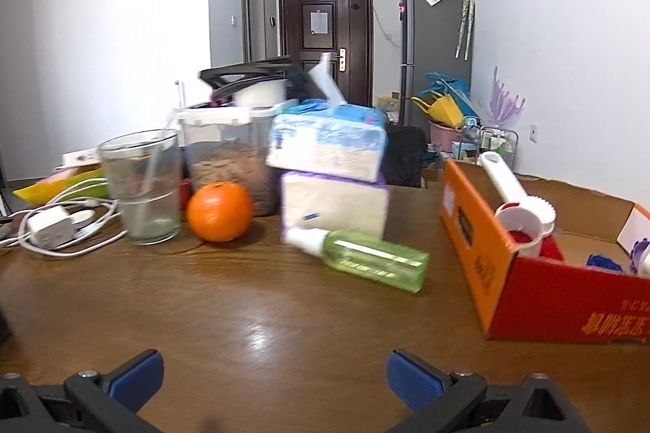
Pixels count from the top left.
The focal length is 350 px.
Query: open gripper how much for the orange fruit at 219,211? Give it in inches.
Result: 2.5
Query: depth of the red box at 525,299
Give it in inches.
Result: 7.5
Query: Could you estimate how far the white cap at 307,239 is from the camera? Give it in inches.
Result: 11.9
Query: How far off is the orange fruit at 219,211 from whoever took this picture? Give it in inches.
Result: 12.6
Query: How far apart, point to point, are the white cap at 307,239 and the orange fruit at 219,211? Give it in inches.
Result: 3.4
